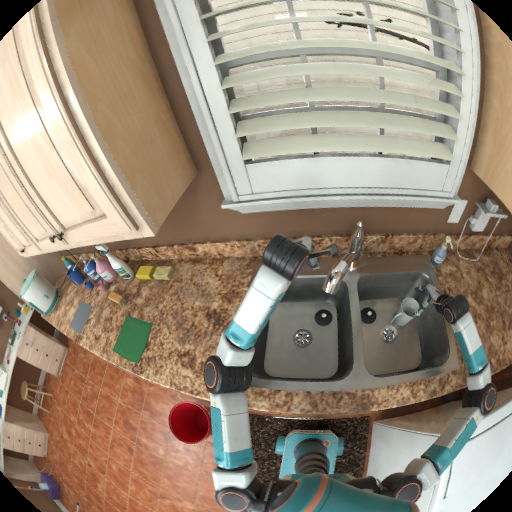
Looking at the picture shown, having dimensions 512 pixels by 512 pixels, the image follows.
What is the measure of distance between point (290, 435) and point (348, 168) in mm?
1373

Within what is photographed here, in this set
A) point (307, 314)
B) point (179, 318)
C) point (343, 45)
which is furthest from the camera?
point (307, 314)

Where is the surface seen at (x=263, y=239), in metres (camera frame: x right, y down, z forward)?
(0.031, -0.067, 0.819)

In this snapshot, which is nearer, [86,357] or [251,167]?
[251,167]

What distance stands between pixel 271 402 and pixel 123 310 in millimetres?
833

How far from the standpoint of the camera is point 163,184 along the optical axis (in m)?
0.459

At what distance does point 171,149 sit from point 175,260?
0.651 meters

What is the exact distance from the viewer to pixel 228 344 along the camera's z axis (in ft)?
1.326

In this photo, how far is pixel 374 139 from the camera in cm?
42.4

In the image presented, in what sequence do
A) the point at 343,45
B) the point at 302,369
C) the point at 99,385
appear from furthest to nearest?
the point at 99,385
the point at 302,369
the point at 343,45

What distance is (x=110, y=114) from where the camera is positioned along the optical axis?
0.851 feet

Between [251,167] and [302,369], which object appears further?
[302,369]

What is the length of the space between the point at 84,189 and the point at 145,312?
668 mm

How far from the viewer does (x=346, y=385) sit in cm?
47.9

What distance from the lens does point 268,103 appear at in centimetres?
38.6

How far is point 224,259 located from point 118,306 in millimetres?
647

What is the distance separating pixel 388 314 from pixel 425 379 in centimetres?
37.2

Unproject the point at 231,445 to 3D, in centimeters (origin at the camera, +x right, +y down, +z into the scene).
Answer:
(-5.4, 41.4, 30.0)

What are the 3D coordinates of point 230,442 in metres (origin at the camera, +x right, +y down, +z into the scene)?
(-0.056, 0.407, 0.303)

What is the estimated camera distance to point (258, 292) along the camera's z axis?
14.95 inches

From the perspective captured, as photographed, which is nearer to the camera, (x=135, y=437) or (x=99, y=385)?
(x=135, y=437)

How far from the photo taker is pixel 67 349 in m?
1.745

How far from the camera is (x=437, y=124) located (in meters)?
0.319
